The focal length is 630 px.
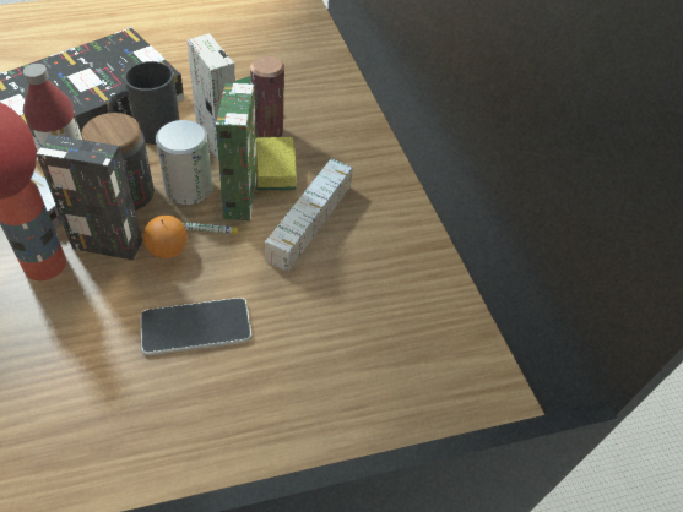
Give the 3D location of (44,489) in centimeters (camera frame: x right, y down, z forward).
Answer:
(-32.4, 25.5, 65.8)

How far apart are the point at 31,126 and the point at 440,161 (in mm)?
641

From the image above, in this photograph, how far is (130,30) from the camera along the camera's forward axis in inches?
44.56

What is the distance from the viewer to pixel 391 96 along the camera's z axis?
1.227 meters

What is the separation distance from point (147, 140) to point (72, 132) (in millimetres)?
154

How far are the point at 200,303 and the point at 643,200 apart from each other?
20.61 inches

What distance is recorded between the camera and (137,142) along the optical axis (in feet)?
2.787

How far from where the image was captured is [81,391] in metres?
0.734

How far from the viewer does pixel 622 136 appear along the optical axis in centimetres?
65.8

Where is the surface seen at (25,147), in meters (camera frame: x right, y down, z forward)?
(-0.274, -0.094, 0.518)

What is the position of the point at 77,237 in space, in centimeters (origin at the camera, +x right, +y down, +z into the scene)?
(-36.7, -2.7, 84.2)

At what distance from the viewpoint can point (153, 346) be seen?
773mm

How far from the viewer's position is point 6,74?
1.022 m

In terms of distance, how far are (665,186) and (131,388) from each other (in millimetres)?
610

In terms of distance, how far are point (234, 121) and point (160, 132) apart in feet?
0.481

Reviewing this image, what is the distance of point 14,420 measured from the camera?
702 mm

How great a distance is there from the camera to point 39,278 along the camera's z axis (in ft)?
2.704
